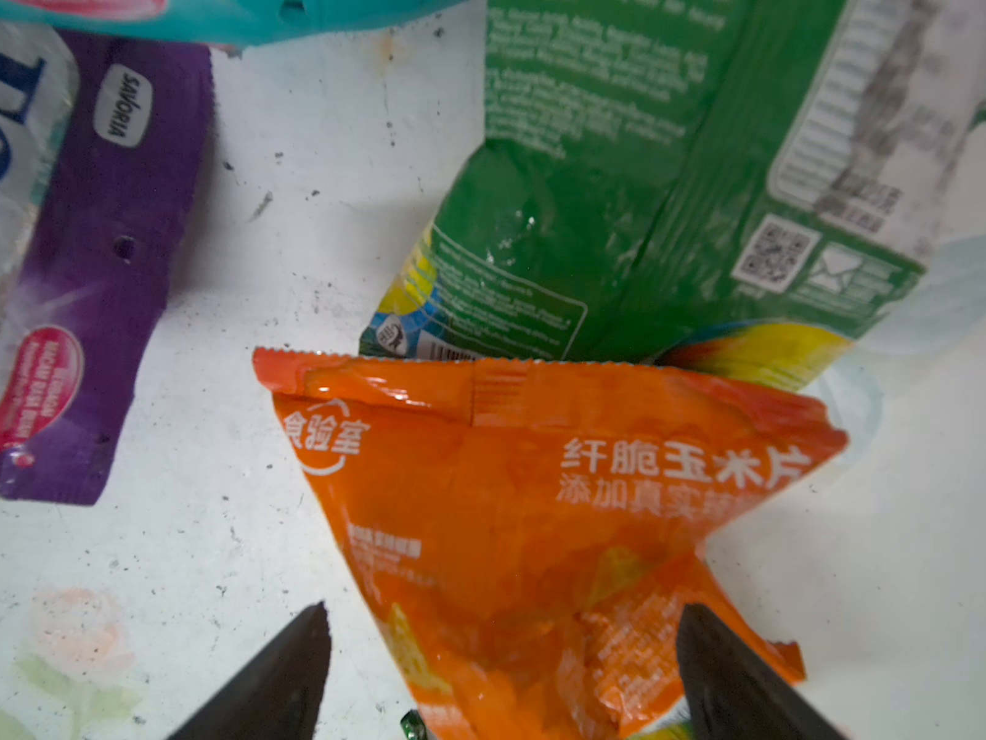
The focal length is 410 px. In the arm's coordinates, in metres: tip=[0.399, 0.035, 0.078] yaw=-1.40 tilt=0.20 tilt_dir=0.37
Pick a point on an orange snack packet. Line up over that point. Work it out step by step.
Orange snack packet: at (525, 491)
Where the gripper would land: (499, 630)
Offset right in the image ≈ 0.006 m
Offset up in the image ≈ 0.034 m
Image right, in the arm's axes = (cos(yaw), sin(yaw)) = (cos(-1.40), sin(-1.40)) = (0.170, -0.985)
Image up, in the arm's axes = (-sin(yaw), cos(yaw)) = (0.985, 0.170)
Move = offset right × image right + offset up × image up = 0.006 × (0.170, -0.985) + 0.034 × (0.985, 0.170) = (0.035, 0.000) m
Target = tip + move = (0.399, 0.035) + (0.035, 0.000) = (0.434, 0.035) m
Length of the move = √(0.035² + 0.000²) = 0.035 m
Already lined up (within 0.02 m)? 0.035 ≥ 0.02, so no
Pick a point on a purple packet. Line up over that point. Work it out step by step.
Purple packet: at (45, 273)
Where the gripper would land: (499, 630)
Offset right in the image ≈ -0.108 m
Offset up in the image ≈ 0.073 m
Image right, in the arm's axes = (cos(yaw), sin(yaw)) = (cos(-1.40), sin(-1.40)) = (0.170, -0.985)
Image up, in the arm's axes = (-sin(yaw), cos(yaw)) = (0.985, 0.170)
Move = offset right × image right + offset up × image up = -0.108 × (0.170, -0.985) + 0.073 × (0.985, 0.170) = (0.054, 0.119) m
Target = tip + move = (0.399, 0.035) + (0.054, 0.119) = (0.453, 0.154) m
Length of the move = √(0.054² + 0.119²) = 0.131 m
Already lined up (within 0.02 m)? 0.131 ≥ 0.02, so no
